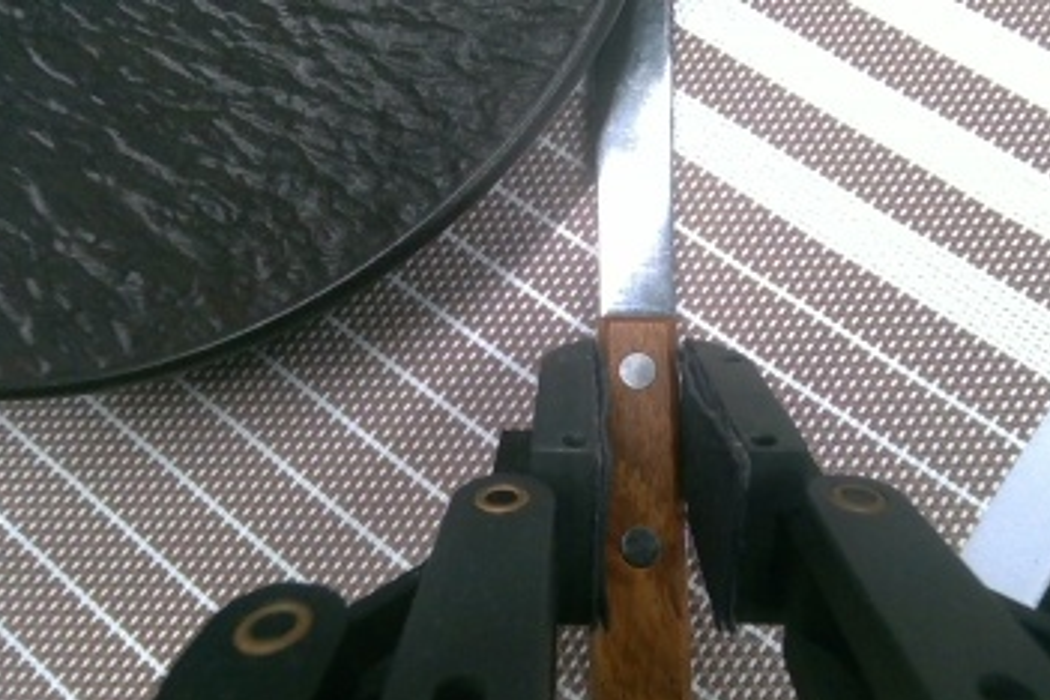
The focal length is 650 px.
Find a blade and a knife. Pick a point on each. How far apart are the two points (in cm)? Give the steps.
Blade: at (635, 64), depth ~ 10.7 cm
Knife: at (638, 653), depth ~ 8.4 cm
Offset in the image plane ~ 8.7 cm
Depth offset = 10.7 - 8.4 = 2.3 cm
Total distance = sqrt(offset in the image plane**2 + depth offset**2) = sqrt(8.7**2 + 2.3**2) = 9.0 cm
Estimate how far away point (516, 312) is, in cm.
11.6
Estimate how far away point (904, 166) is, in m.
0.116
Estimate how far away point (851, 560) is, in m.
0.058
